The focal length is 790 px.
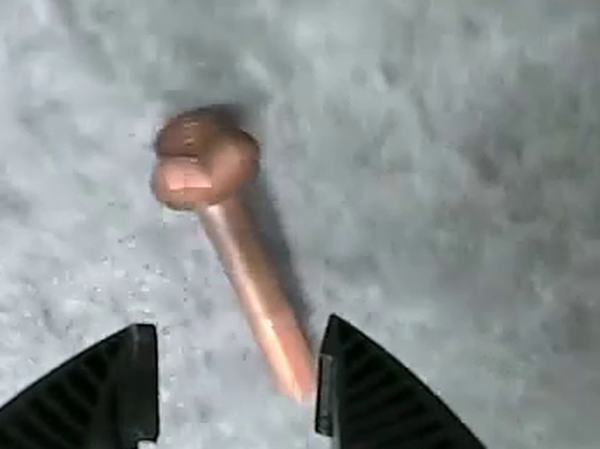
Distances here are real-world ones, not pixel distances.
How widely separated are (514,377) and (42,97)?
0.416 feet

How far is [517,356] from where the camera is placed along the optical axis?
19.1 centimetres

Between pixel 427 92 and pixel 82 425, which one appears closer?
pixel 82 425

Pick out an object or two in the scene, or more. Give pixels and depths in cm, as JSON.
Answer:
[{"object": "bolt", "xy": [236, 250], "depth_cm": 15.4}]

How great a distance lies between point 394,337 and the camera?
0.597ft

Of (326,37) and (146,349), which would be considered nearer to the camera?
(146,349)

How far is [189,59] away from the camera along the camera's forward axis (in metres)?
0.136

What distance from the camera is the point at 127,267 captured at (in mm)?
159

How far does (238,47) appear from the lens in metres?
0.136

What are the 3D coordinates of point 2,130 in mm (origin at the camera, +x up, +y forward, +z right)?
(17, 137, -53)

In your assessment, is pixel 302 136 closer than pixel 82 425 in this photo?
No

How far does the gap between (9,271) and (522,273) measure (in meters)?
0.108

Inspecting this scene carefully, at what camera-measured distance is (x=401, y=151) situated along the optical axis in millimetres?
154

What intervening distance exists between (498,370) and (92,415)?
116mm

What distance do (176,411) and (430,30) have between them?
105 mm

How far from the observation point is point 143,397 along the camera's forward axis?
116 millimetres

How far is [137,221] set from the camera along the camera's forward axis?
0.501 feet

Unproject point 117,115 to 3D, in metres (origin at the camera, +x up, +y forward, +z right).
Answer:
(0.020, 0.139, -0.033)
